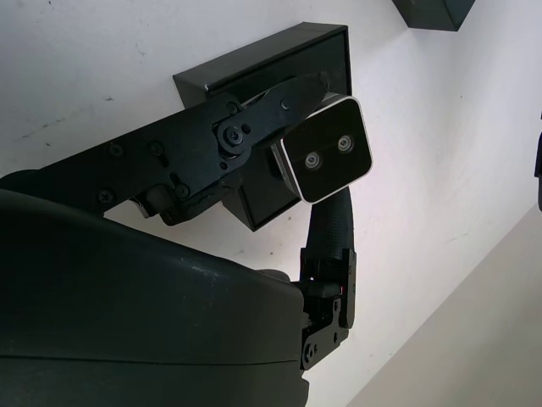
| the box @ (262,59) vs the point at (472,75) closest | The box @ (262,59). |
| the point at (340,354) distance from lens | 44 centimetres. |
| range the point at (391,287) to the box @ (262,59) | 38 centimetres. |
| the point at (400,58) distance to camera | 26 centimetres. |
| larger camera distance the point at (127,99) or the point at (391,287) | The point at (391,287). |
| the point at (428,188) range from camera | 39 centimetres. |
| the point at (436,135) depth value | 35 centimetres. |
